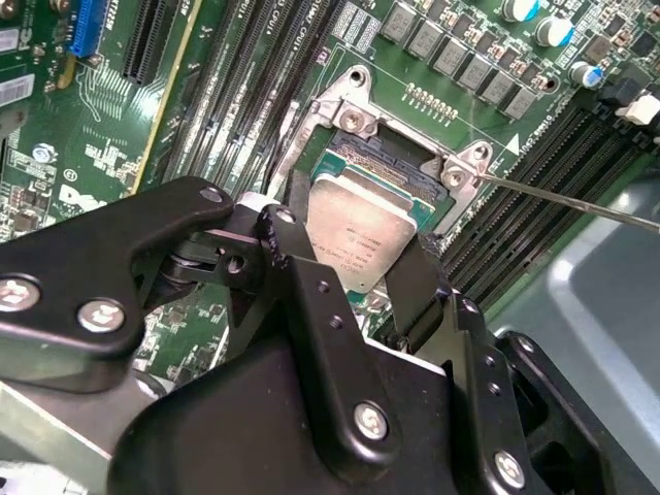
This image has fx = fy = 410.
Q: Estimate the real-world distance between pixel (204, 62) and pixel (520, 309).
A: roughly 17.1 cm
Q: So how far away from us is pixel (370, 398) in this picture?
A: roughly 6.6 cm
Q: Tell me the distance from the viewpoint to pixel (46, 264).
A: roughly 6.4 cm
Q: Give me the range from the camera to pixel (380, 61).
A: roughly 14.1 cm
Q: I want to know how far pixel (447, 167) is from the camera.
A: roughly 15.6 cm
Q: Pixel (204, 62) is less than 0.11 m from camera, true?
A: no
